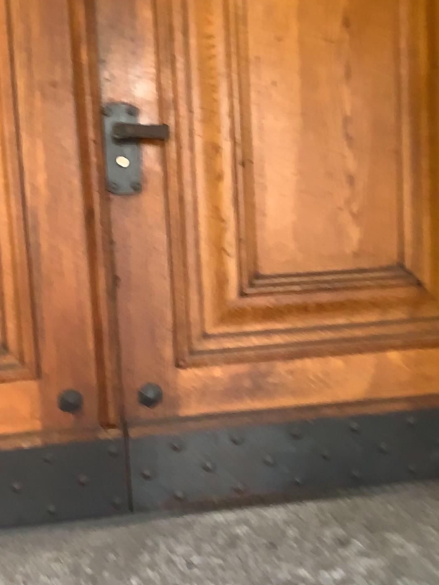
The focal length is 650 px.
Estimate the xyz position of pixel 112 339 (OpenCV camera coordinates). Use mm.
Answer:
(-275, 120, 1672)

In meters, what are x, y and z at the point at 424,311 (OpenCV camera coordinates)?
(0.57, 0.05, 1.79)

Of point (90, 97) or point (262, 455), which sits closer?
point (90, 97)

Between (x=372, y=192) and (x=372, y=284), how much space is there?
0.25 m

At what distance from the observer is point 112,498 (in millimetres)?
1708

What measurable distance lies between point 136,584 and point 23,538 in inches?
14.3

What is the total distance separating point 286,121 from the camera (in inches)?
66.5

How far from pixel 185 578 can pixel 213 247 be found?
0.79 m

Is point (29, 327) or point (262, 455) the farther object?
point (262, 455)

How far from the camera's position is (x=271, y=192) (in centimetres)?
170

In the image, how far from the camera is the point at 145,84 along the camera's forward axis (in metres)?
1.63

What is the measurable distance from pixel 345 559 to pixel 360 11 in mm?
1348

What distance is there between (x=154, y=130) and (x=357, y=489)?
1.10m

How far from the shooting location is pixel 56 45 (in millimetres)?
1598

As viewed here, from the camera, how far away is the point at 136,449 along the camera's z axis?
5.61ft

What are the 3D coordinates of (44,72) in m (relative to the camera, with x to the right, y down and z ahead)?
(-0.43, -0.54, 1.60)

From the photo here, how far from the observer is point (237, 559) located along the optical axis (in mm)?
1477

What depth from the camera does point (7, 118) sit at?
159cm

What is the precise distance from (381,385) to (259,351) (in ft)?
1.20

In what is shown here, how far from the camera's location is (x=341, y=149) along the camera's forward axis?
1.72 m
